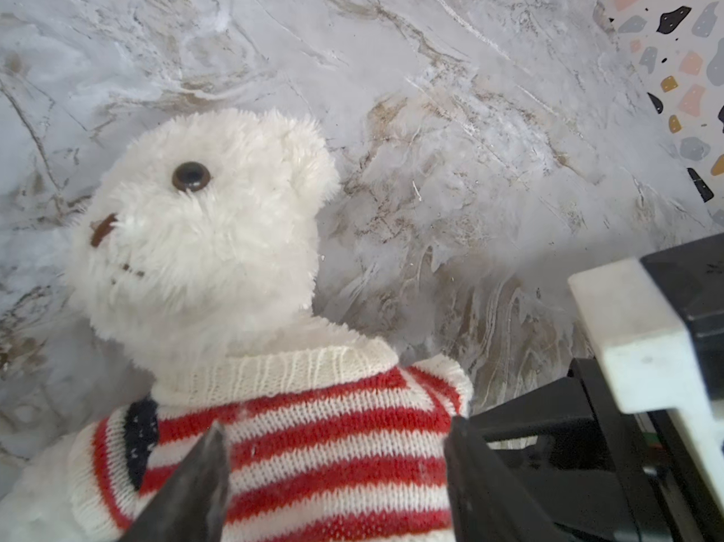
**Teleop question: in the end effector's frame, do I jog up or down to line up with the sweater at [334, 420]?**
down

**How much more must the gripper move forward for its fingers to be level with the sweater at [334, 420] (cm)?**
3.5

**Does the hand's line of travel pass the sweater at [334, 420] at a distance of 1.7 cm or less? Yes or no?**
No.

